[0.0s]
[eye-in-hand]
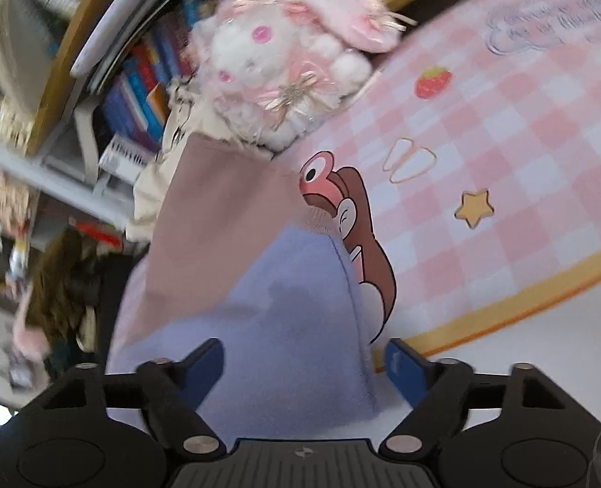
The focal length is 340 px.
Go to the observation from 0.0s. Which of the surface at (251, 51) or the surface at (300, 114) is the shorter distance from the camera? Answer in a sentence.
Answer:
Of the surface at (251, 51) and the surface at (300, 114), the lower depth value goes to the surface at (251, 51).
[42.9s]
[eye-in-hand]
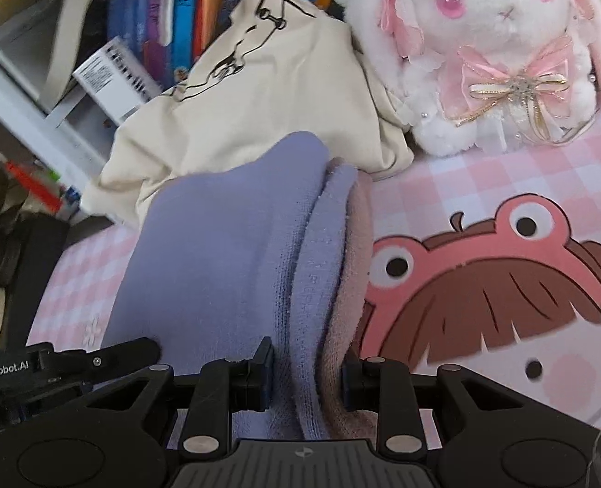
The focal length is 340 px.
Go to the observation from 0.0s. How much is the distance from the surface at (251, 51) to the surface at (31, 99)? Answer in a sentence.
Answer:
distance from the surface at (251, 51) to the surface at (31, 99) is roughly 34.8 cm
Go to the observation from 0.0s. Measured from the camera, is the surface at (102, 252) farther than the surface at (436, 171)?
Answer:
yes
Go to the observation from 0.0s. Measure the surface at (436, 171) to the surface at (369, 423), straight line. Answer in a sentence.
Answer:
Taking depth into account, the surface at (436, 171) and the surface at (369, 423) are 16.5 cm apart.
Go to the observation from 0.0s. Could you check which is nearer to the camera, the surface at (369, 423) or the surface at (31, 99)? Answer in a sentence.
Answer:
Depth-wise, of the surface at (369, 423) and the surface at (31, 99), the nearer is the surface at (369, 423).
